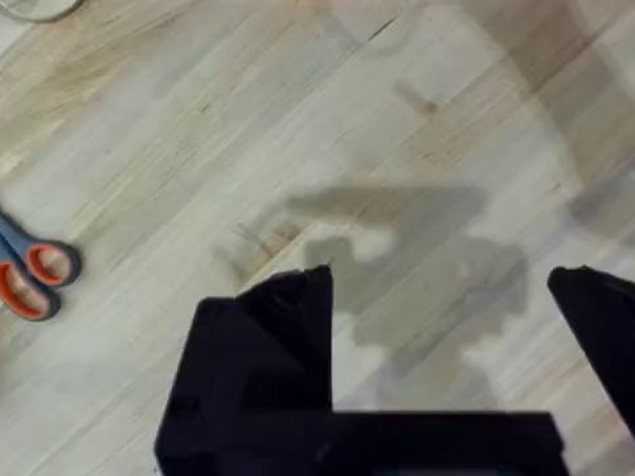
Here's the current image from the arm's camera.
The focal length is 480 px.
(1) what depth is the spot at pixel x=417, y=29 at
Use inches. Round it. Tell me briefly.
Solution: Along the camera's viewing axis, the spot at pixel x=417, y=29 is 17 inches out.
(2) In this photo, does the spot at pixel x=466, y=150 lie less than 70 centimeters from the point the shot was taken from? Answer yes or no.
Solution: Yes
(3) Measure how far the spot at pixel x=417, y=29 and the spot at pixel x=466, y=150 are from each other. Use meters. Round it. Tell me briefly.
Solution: From the spot at pixel x=417, y=29 to the spot at pixel x=466, y=150 it is 0.12 meters.
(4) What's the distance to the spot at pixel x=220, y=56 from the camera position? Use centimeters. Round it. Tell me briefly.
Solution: The spot at pixel x=220, y=56 is at a depth of 45 centimeters.
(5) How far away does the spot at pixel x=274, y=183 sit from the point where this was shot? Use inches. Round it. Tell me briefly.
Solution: Looking through the camera, the spot at pixel x=274, y=183 is about 18 inches away.
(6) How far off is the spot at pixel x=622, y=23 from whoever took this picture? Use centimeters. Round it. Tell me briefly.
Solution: Measured from the camera, the spot at pixel x=622, y=23 is 42 centimeters away.
